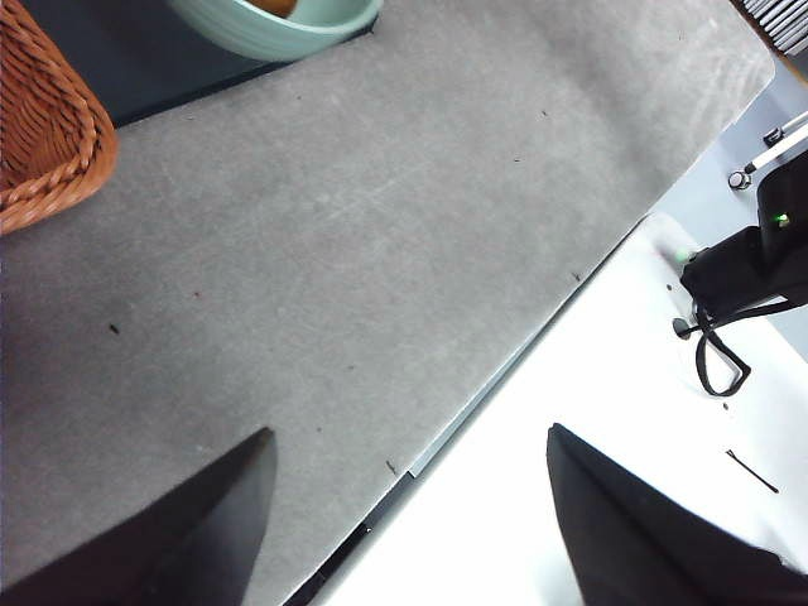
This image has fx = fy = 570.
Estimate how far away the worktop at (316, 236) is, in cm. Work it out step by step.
Actual size ≈ 24.7 cm
Opposite edges: (187, 105), (471, 395)
Size in the image = sqrt((471 - 187)^2 + (395 - 105)^2) = 406 px
Depth = focal length * actual size / size in the image = 570 * 24.7 / 406 = 34.7 cm
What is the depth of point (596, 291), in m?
0.45
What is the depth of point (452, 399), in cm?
35.0
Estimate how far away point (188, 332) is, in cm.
29.5
